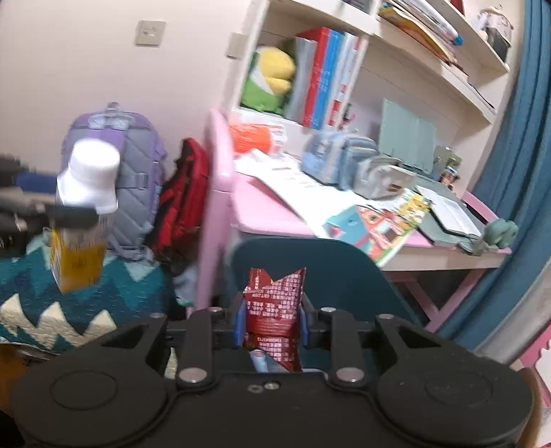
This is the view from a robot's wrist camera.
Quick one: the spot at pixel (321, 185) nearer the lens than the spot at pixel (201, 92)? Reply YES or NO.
YES
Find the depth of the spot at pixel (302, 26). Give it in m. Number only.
0.645
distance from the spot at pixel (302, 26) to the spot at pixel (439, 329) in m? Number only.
1.400
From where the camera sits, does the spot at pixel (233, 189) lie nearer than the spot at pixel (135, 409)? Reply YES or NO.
NO
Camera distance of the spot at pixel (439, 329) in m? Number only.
1.068
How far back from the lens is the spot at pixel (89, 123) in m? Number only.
0.593
